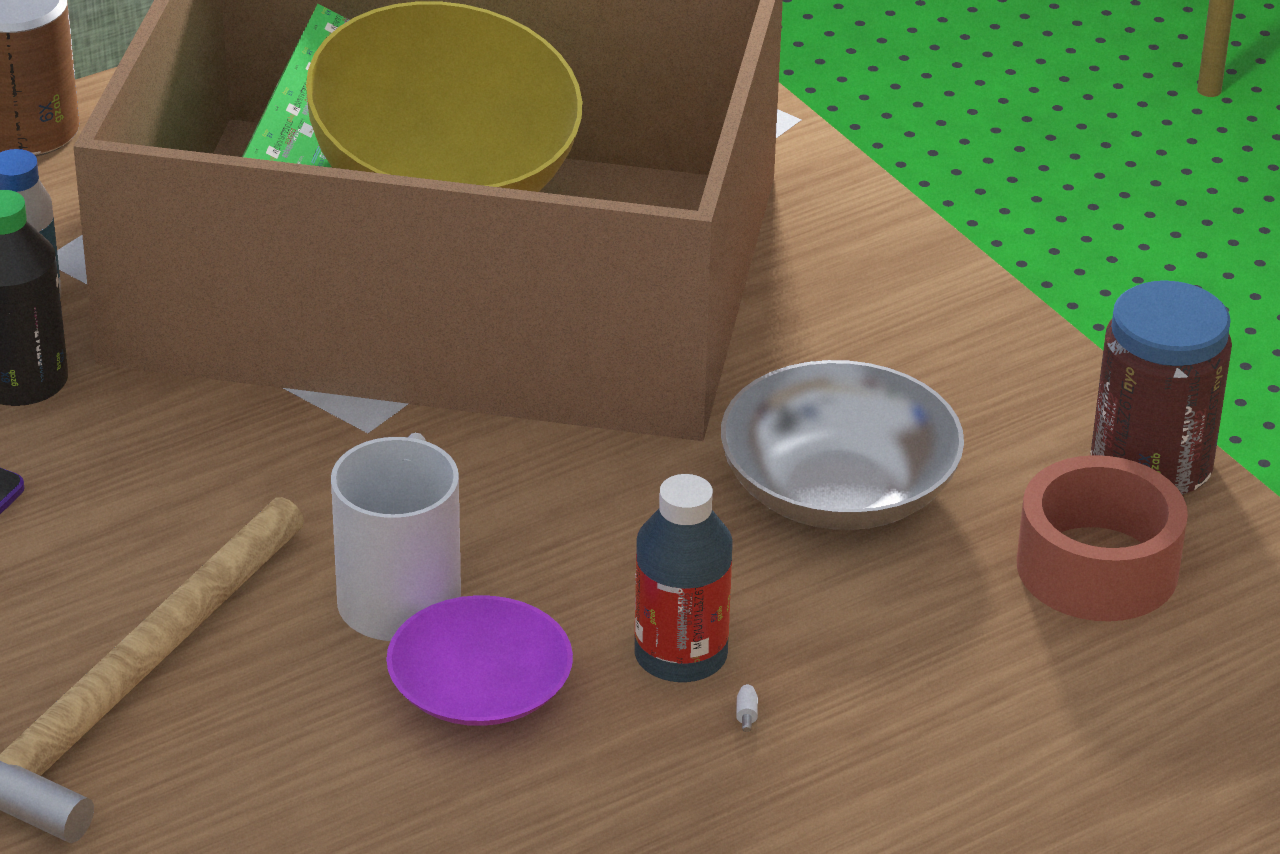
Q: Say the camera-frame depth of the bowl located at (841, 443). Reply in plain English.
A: The depth is 222 centimeters.
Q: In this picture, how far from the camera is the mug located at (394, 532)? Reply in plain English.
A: About 202 centimeters.
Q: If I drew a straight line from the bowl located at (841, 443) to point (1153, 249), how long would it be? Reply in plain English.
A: Around 166 centimeters.
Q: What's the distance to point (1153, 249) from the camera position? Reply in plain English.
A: I'd estimate 381 centimeters.
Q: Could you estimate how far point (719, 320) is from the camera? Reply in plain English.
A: 223 centimeters.
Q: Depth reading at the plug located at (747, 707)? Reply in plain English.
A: That's 201 centimeters.
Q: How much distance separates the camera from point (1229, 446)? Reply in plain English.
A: Roughly 354 centimeters from the viewpoint.
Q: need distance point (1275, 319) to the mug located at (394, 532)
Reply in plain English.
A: Looks like 189 centimeters.
